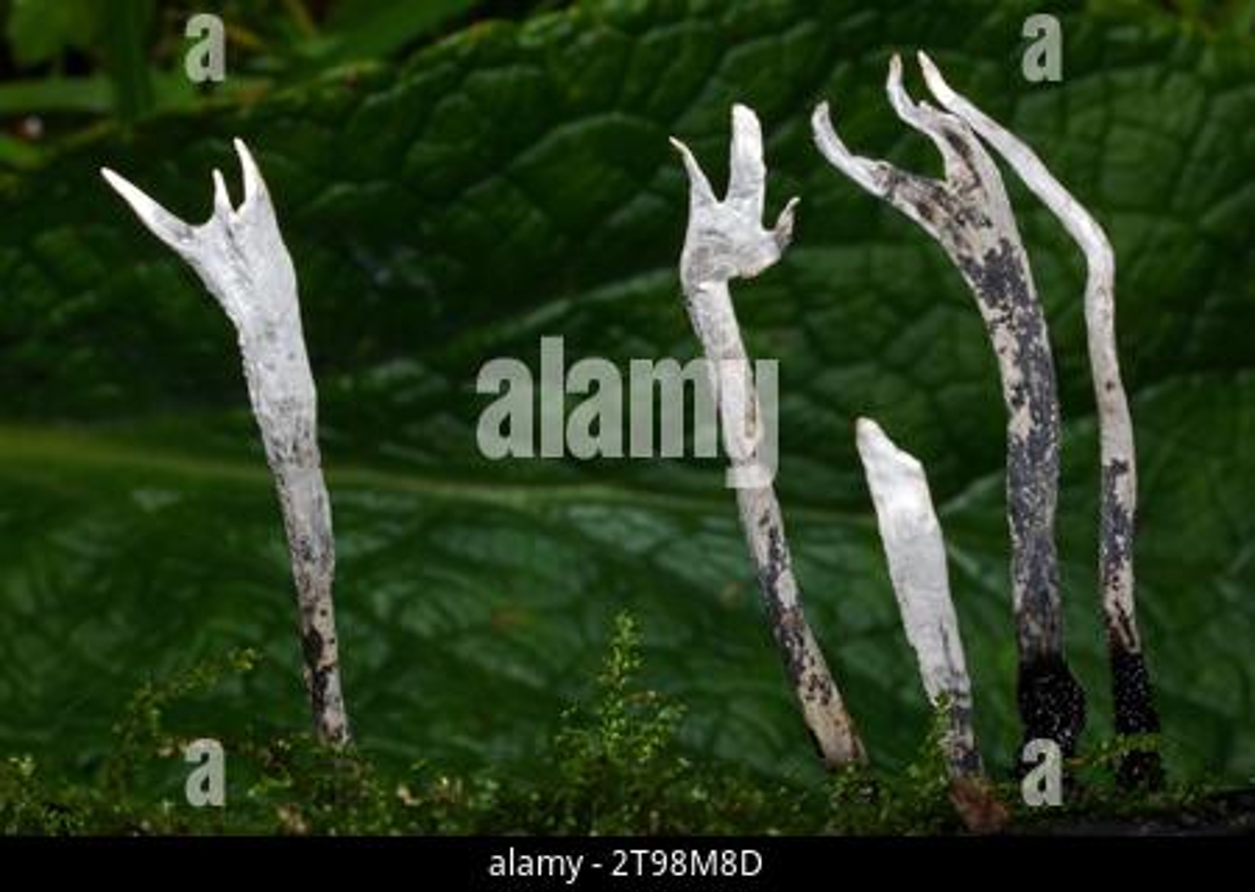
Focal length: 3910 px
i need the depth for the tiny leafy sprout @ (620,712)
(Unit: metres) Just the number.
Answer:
0.241
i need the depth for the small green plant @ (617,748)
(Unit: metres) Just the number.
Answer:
0.238
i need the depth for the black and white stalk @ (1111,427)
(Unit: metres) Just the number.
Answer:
0.243
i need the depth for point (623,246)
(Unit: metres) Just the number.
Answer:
0.317
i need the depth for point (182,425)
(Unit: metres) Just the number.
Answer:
0.324
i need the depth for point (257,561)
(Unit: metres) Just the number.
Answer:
0.307
